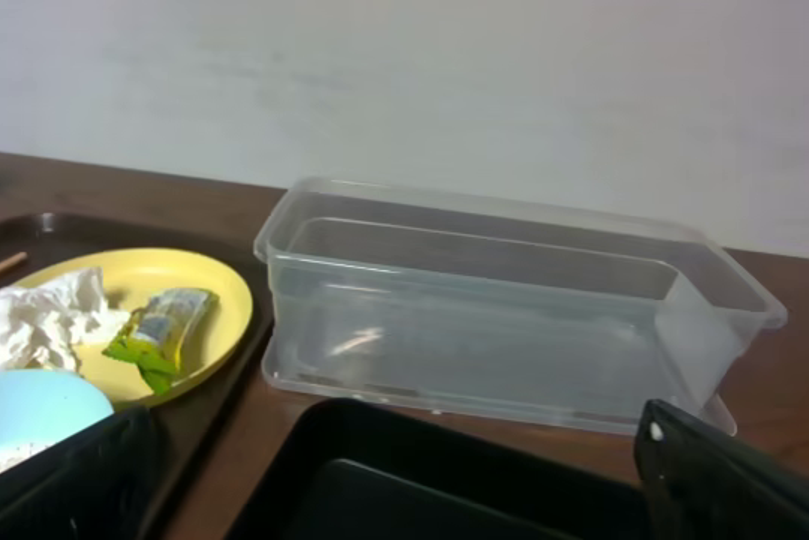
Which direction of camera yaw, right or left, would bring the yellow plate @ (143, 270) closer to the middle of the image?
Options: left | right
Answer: left
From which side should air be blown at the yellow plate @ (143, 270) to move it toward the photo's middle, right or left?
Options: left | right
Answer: left
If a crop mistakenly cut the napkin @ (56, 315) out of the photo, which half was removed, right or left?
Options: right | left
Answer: left
